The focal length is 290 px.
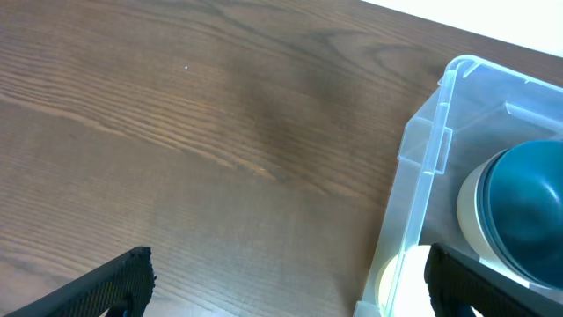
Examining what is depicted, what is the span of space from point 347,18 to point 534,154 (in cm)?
33.8

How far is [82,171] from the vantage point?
38.0 cm

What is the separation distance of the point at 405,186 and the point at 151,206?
13.77 inches

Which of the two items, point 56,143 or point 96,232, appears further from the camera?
point 56,143

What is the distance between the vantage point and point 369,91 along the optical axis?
450 mm

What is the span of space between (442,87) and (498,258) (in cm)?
19.5

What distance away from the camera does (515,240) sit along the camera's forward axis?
0.361m

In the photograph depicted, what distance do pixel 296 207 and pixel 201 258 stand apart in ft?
0.457

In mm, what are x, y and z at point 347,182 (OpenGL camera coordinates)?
(92, -33, -407)

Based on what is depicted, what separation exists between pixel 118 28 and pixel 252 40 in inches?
8.27

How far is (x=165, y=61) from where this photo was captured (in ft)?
1.429

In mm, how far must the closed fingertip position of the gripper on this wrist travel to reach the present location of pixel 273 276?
293

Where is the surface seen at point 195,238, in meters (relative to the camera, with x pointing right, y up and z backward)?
(-0.113, -0.102, -0.369)

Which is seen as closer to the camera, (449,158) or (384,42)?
(449,158)

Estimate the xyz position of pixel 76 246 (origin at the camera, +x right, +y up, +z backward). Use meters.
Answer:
(-0.259, -0.109, -0.354)

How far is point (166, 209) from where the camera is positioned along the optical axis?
37.5 centimetres

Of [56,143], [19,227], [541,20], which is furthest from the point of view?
[541,20]

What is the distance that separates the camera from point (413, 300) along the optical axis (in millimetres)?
357

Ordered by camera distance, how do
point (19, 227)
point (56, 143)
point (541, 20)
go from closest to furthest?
point (19, 227), point (56, 143), point (541, 20)

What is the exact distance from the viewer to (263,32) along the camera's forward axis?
1.525ft

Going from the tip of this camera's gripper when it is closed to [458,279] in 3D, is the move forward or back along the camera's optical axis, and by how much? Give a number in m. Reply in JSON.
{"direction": "back", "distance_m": 0.018}

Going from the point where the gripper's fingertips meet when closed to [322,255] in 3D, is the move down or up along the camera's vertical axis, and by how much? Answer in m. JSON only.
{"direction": "down", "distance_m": 0.094}

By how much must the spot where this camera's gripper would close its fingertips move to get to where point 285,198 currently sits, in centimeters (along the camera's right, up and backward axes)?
(0.4, -2.0, -29.7)

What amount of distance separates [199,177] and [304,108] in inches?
7.23

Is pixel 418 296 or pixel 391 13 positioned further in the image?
pixel 391 13

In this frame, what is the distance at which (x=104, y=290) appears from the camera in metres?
0.071

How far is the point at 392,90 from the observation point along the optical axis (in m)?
0.455
